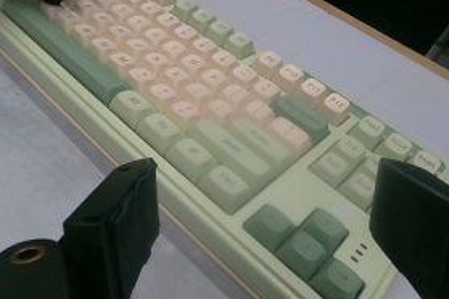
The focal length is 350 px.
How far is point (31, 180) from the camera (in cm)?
17.4
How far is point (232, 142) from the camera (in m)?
0.187
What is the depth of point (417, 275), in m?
0.083
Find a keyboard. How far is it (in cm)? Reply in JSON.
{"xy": [264, 143], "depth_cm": 19.1}
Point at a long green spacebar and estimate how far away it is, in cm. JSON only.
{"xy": [76, 58], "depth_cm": 20.4}
